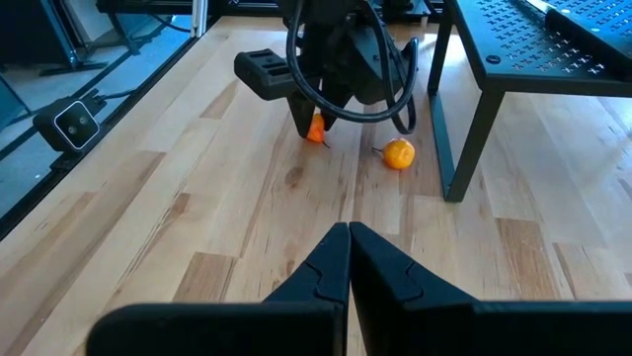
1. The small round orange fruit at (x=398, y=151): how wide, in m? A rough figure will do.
I'd estimate 0.03 metres.
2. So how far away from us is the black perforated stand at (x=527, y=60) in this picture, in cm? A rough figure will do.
The camera is 22 centimetres from the black perforated stand at (x=527, y=60).
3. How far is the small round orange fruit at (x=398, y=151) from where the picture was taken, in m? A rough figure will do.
Its depth is about 0.33 metres.
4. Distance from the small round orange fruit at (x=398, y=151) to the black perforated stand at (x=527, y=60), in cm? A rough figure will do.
It comes to 14 centimetres.
